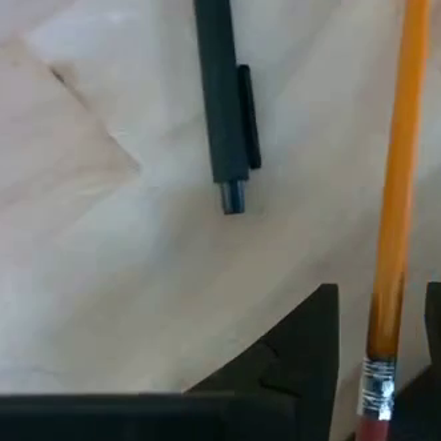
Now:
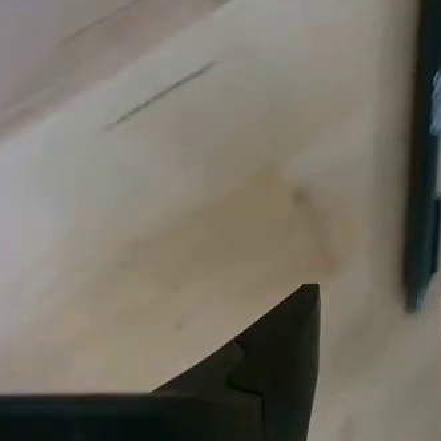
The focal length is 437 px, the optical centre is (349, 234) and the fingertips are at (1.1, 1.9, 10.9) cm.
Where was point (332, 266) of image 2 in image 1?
[119, 165]
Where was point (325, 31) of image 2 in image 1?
out of view
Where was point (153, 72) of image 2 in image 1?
out of view
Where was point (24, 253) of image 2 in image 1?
out of view
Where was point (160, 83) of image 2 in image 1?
out of view
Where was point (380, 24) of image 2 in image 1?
out of view
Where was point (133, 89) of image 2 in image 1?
out of view
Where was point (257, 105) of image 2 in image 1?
out of view
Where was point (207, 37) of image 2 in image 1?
out of view
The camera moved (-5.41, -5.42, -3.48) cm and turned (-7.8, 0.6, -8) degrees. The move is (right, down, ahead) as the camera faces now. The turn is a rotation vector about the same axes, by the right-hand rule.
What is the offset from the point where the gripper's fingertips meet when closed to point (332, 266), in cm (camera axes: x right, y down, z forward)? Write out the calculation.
In image 1: (119, 165)
Lens distortion: small
Without the rotation = (119, 165) rotated by (7.8, -0.6, 8) degrees = (121, 68)
Shift in x = 121 − 332 = -211 px
Pixels from centre = 121 − 349 = -228 px
Depth = (focal length × move right − pixels from centre × move ahead) ÷ shift = (437 × (-5.41) − (-228) × (-3.48)) ÷ (-211) = (-2364.17 − 793.44) ÷ (-211) = -3157.61 ÷ (-211) = 15.0 cm
Right of the camera = (x − centre x) × depth ÷ focal length = (332 − 349) × 15.0 ÷ 437 = -0.6 cm
Down from the camera = (y − centre y) × depth ÷ focal length = (266 − 234) × 15.0 ÷ 437 = 1.1 cm
From the fingertips = (right, down, depth) − fingertips = (-0.6, 1.1, 15.0) − (1.1, 1.9, 10.9) = (-1.7, -0.8, 4.1) cm
Between the fingers? no
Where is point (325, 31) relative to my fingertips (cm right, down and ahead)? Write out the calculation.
In image 1: out of view, so can't triangulate
Depth by eye ≈ 13.1 cm
Right of the camera = (x − centre x) × depth ÷ focal length = (325 − 349) × 13.1 ÷ 437 = -0.7 cm
Down from the camera = (y − centre y) × depth ÷ focal length = (31 − 234) × 13.1 ÷ 437 = -6.1 cm
From the fingertips = (right, down, depth) − fingertips = (-0.7, -6.1, 13.1) − (1.1, 1.9, 10.9) = (-1.8, -8.0, 2.2) cm
Between the fingers? no
